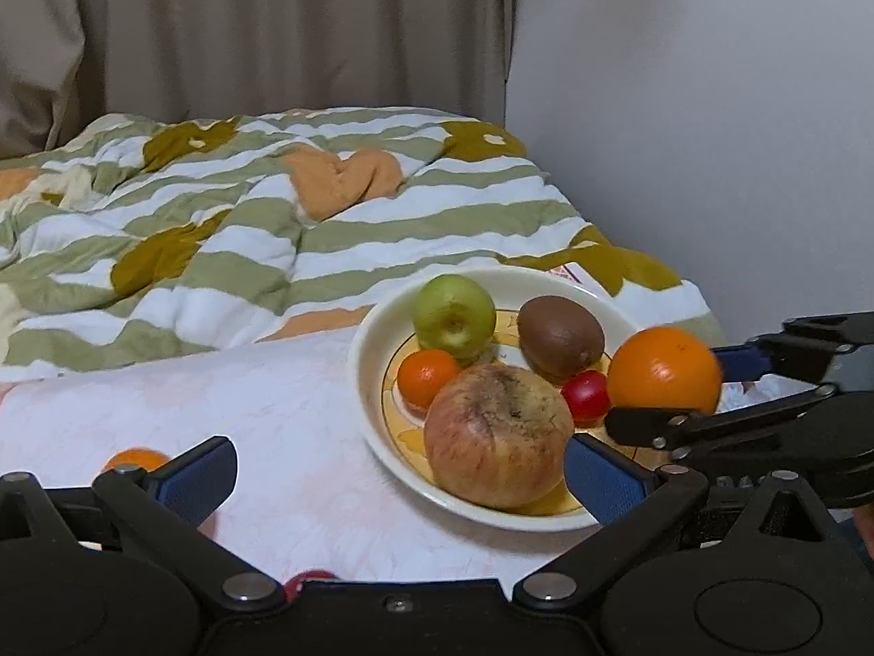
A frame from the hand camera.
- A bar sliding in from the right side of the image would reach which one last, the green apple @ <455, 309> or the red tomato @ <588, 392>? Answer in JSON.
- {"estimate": "the green apple"}
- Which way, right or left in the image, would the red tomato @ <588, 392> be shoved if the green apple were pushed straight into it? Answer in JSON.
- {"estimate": "right"}
